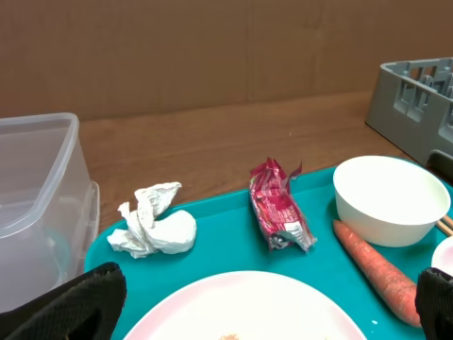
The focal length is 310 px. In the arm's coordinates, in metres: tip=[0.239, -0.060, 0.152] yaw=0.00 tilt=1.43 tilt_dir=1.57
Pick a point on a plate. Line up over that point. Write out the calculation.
Plate: at (243, 307)
Where the gripper would land: below the image
Error right in the image ≈ -0.018 m
Error up in the image ≈ 0.084 m
Image right, in the arm's axes = (cos(yaw), sin(yaw)) = (cos(0.00), sin(0.00)) = (1.000, 0.000)
Image up, in the arm's axes = (-sin(yaw), cos(yaw)) = (0.000, 1.000)
Move = error right × image right + error up × image up = -0.018 × (1.000, 0.000) + 0.084 × (0.000, 1.000) = (-0.018, 0.084) m
New position = tip + move = (0.239, -0.060) + (-0.018, 0.084) = (0.221, 0.024) m
Length of the move = √((-0.018)² + 0.084²) = 0.086 m
Lined up before moving (within 0.02 m)? 0.086 ≥ 0.02, so no
